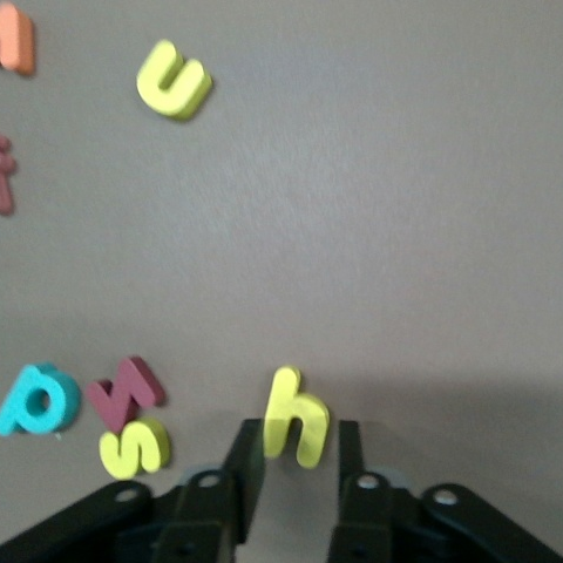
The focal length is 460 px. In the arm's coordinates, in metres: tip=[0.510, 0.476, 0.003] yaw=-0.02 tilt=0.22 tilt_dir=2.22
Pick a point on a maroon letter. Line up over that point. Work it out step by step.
Maroon letter: at (126, 391)
Where the gripper would land: (304, 446)
Error right in the image ≈ -0.069 m
Error up in the image ≈ 0.020 m
Image right, in the arm's axes = (cos(yaw), sin(yaw)) = (cos(-0.02), sin(-0.02)) = (1.000, -0.020)
Image up, in the arm's axes = (-sin(yaw), cos(yaw)) = (0.020, 1.000)
Move = error right · image right + error up · image up = -0.069 · (1.000, -0.020) + 0.020 · (0.020, 1.000) = (-0.069, 0.021) m
New position = tip + move = (0.510, 0.476) + (-0.069, 0.021) = (0.441, 0.497) m
Distance to move = √((-0.069)² + 0.021²) = 0.072 m
Lined up already (within 0.02 m)? 0.072 ≥ 0.02, so no
